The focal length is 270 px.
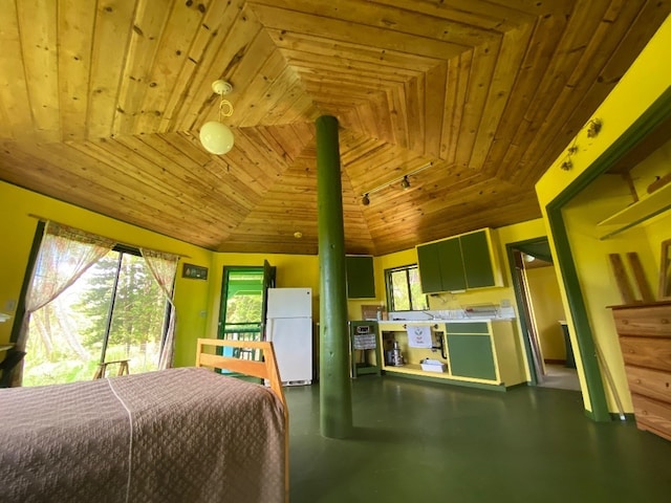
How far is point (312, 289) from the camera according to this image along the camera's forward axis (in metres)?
5.12

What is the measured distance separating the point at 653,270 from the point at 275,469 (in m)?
3.49

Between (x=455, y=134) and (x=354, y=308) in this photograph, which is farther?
(x=354, y=308)

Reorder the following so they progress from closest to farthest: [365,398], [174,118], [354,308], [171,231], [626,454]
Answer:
[626,454]
[174,118]
[365,398]
[171,231]
[354,308]

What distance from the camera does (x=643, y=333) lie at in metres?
2.07

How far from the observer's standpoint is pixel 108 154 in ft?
8.55

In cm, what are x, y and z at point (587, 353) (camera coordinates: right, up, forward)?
(227, -92, 241)

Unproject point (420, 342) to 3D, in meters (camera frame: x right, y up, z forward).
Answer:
(1.34, -1.42, 4.21)

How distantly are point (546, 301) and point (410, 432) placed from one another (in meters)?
4.76

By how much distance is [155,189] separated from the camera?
3.24 m

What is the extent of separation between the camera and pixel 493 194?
3.55m

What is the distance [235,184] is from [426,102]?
251cm

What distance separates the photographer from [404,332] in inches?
189

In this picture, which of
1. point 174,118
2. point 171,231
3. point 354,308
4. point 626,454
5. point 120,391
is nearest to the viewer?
point 120,391

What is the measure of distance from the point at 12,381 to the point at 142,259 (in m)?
1.78

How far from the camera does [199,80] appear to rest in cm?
205

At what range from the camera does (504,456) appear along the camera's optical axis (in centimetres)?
182

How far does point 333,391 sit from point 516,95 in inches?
111

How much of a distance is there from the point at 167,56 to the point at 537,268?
6724mm

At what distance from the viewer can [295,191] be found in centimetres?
401

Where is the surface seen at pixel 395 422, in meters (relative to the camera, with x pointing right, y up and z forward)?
(0.55, -1.57, 2.46)

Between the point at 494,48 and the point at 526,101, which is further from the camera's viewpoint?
the point at 526,101

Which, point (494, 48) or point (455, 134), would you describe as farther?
point (455, 134)
